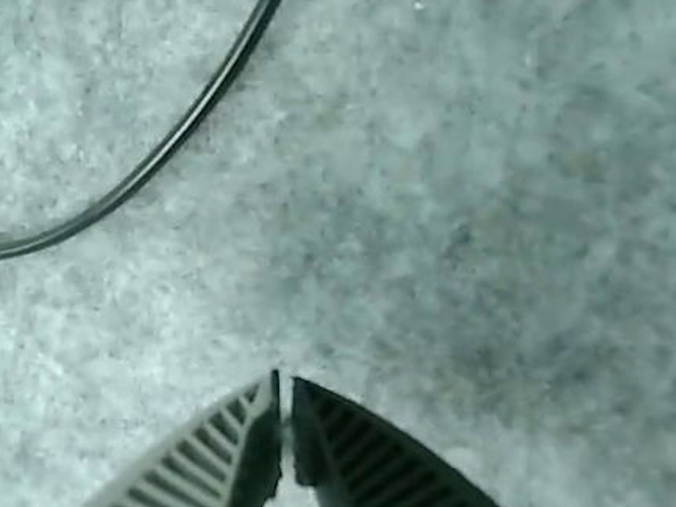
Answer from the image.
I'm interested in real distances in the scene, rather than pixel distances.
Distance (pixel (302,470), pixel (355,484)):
2 cm.
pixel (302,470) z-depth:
12 cm.
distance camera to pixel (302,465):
12 cm.
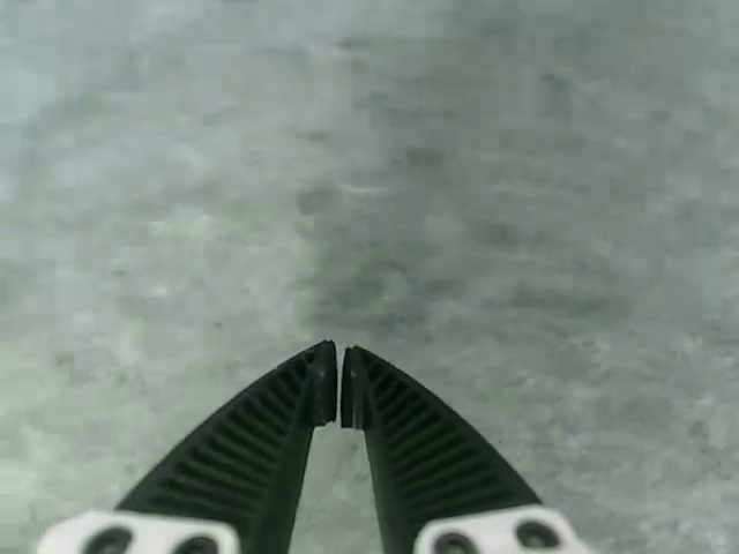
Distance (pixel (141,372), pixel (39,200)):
5 cm.
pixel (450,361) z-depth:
13 cm.
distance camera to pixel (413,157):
12 cm.
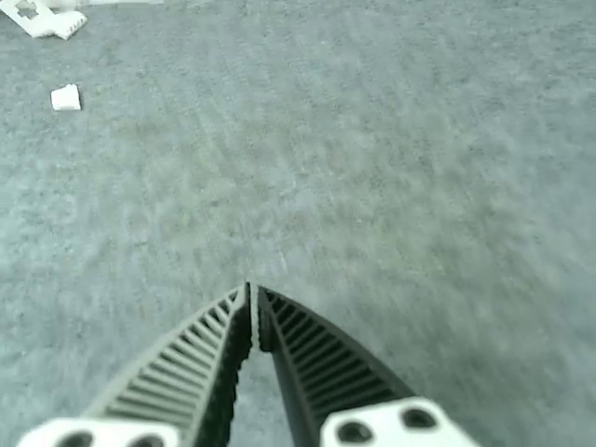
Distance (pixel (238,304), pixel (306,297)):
8 cm.
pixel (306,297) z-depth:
19 cm.
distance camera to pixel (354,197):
21 cm.
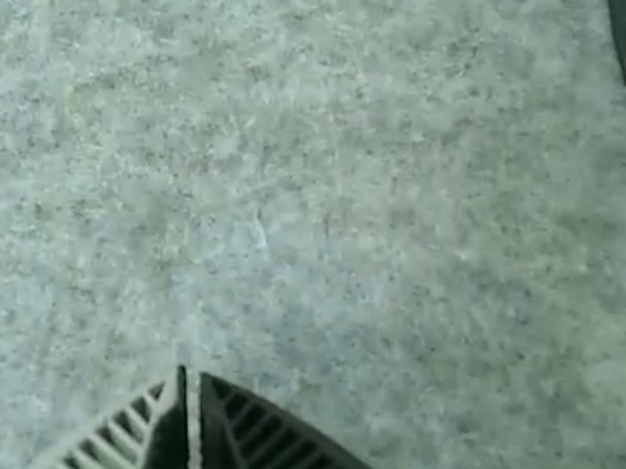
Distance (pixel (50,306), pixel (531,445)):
12 cm.
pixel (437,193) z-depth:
19 cm.
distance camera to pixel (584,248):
19 cm.
